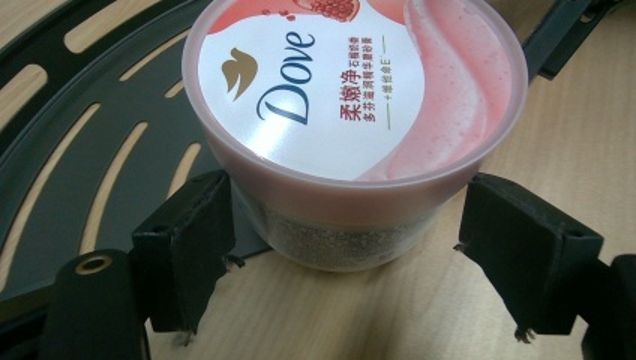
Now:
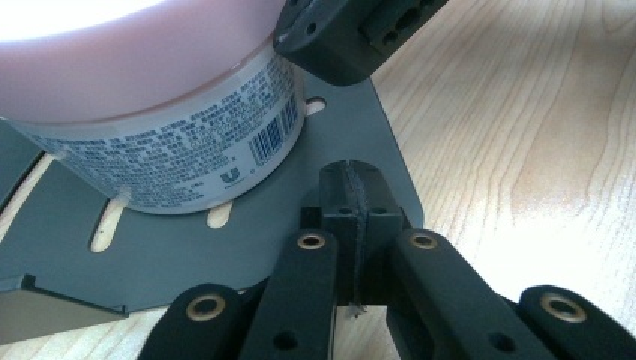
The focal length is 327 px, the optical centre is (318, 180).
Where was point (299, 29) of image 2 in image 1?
moved
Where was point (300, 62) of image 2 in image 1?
moved
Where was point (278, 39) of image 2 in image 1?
moved
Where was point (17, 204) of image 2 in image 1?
[96, 214]
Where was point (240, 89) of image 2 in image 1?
moved
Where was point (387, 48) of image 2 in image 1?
moved
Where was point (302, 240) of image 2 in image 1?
on the gripper
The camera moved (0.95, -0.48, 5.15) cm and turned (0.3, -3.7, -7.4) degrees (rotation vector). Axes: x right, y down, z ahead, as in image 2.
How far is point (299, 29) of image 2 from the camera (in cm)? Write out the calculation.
In image 1: it moved, so can't triangulate
Depth by eye ≈ 7.5 cm
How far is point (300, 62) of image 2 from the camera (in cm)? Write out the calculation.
In image 1: it moved, so can't triangulate
Depth by eye ≈ 7.9 cm
